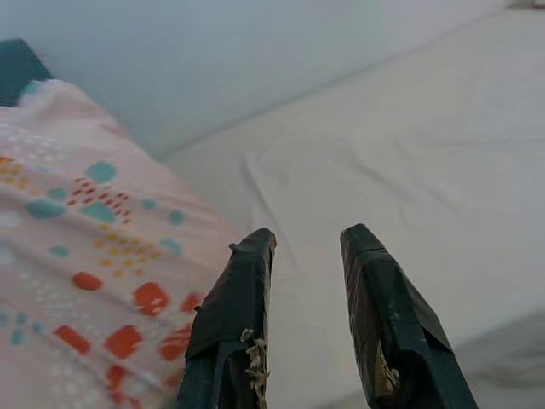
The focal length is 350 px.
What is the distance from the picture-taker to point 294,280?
526mm

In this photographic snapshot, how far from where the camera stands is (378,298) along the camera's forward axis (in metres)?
0.071

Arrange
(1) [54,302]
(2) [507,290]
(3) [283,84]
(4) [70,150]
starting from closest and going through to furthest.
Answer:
(1) [54,302], (4) [70,150], (2) [507,290], (3) [283,84]

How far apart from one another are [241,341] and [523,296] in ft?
1.451

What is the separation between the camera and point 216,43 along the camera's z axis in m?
0.923

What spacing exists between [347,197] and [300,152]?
0.226m

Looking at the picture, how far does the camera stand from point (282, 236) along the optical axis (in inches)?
24.19

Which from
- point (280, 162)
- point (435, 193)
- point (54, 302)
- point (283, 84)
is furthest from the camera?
point (283, 84)

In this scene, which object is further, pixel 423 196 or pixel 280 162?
pixel 280 162

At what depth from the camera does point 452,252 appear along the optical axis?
458mm

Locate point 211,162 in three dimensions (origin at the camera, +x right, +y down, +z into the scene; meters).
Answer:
(-0.163, -0.106, 0.936)

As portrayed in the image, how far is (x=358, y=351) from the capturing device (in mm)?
84

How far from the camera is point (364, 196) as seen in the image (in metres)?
0.607

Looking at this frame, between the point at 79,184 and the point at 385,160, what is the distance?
537 mm

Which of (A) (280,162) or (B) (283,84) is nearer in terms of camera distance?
(A) (280,162)

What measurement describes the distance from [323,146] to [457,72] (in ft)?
1.246

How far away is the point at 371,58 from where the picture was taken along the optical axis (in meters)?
1.020

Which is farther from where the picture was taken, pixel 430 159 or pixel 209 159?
pixel 209 159

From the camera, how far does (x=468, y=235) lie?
468 millimetres

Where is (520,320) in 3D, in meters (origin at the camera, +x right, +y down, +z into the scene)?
(0.271, 0.130, 0.374)

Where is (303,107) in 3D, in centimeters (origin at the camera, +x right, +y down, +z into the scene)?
(9.0, -26.6, 98.0)

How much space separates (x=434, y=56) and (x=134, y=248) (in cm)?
95.5

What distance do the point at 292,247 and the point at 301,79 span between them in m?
0.618
